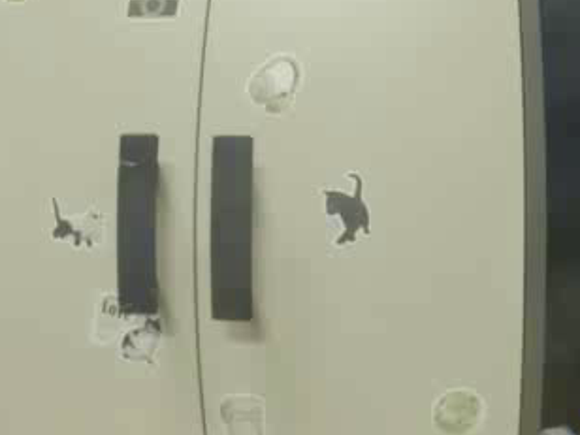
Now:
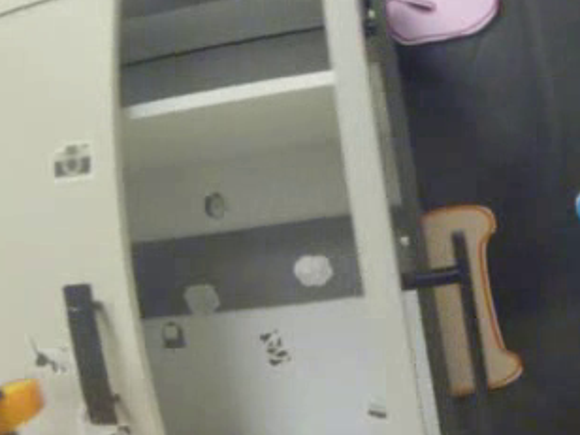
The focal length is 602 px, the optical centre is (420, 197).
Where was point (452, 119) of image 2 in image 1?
hidden
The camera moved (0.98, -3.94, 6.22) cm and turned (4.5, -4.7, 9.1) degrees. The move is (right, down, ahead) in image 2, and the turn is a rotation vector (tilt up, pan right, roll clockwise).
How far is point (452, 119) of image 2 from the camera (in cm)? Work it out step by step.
In image 1: hidden, so can't triangulate
Estimated depth ≈ 89.5 cm
